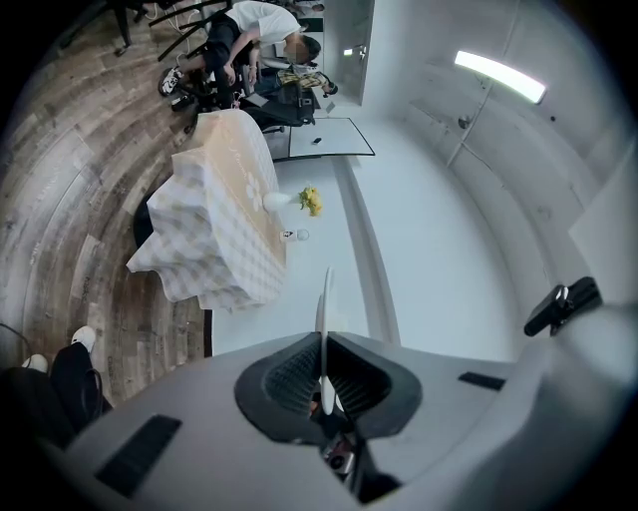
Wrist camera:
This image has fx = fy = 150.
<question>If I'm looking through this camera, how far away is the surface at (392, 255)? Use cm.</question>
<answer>Looks like 105.1 cm.</answer>
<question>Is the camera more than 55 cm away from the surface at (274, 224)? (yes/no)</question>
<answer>yes</answer>
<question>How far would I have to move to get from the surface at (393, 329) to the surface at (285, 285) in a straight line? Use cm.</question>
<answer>It's about 83.0 cm.</answer>
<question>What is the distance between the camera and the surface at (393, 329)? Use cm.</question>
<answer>The depth is 89.1 cm.</answer>
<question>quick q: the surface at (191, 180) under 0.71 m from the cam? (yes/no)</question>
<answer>yes</answer>
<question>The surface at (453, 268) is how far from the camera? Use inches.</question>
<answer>Estimated at 39.7 in.</answer>
